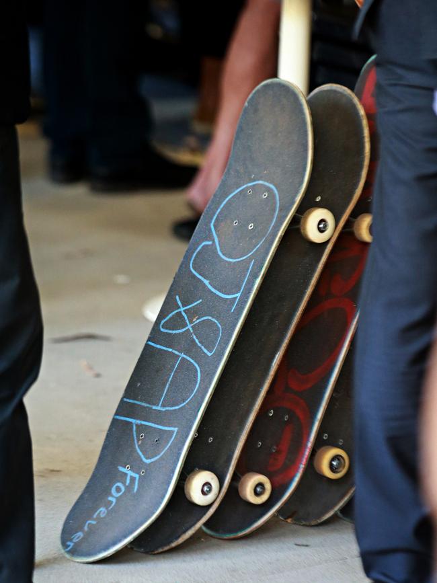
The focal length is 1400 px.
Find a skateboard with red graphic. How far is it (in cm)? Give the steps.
Location: (308, 393)
Edges: (251, 531), (372, 60)
Apparent size = √((372 − 251)² + (531 − 60)²) = 486 px
True size ≈ 71.2 cm
Depth = focal length × true size / apparent size = 1400 × 71.2 / 486 = 205.1 cm
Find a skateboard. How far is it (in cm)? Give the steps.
Location: (195, 325)
Edges: (91, 560), (300, 93)
Apparent size = √((300 − 91)² + (560 − 93)²) = 512 px
True size ≈ 72.9 cm
Depth = focal length × true size / apparent size = 1400 × 72.9 / 512 = 199.3 cm
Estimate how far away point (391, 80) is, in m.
1.756
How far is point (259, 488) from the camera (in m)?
2.027
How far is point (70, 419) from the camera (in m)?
2.407
